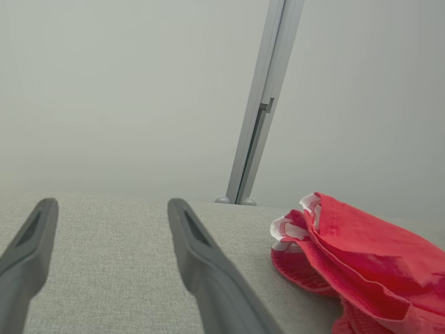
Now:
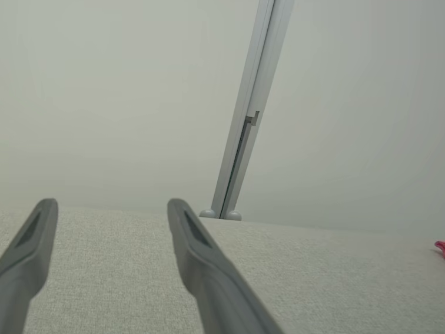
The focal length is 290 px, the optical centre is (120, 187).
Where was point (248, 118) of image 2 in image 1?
[262, 105]
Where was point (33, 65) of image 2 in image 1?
[49, 58]
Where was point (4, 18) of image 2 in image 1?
[20, 13]
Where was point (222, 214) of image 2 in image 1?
[237, 200]
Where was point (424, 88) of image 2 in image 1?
[442, 71]
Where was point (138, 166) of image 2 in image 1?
[152, 155]
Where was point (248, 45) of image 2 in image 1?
[262, 31]
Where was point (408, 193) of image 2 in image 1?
[427, 178]
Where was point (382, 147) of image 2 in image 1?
[400, 132]
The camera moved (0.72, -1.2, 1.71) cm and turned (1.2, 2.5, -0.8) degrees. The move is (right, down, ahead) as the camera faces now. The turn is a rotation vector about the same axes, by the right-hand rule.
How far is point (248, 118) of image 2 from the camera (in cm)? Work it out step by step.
Same point in image 1: (262, 105)
Lens distortion: small
Corrected for the turn = (262, 105) rotated by (-1.2, -2.5, 0.8) degrees = (247, 115)
Shift in y = 115 − 118 = -3 px, too small to triangulate
Depth ≈ 68.9 cm
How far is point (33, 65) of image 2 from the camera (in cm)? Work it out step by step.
Same point in image 1: (49, 58)
Lens distortion: small
Corrected for the turn = (49, 58) rotated by (-1.2, -2.5, 0.8) degrees = (38, 63)
Shift in x = 38 − 33 = 5 px, too small to triangulate
Depth ≈ 65.7 cm
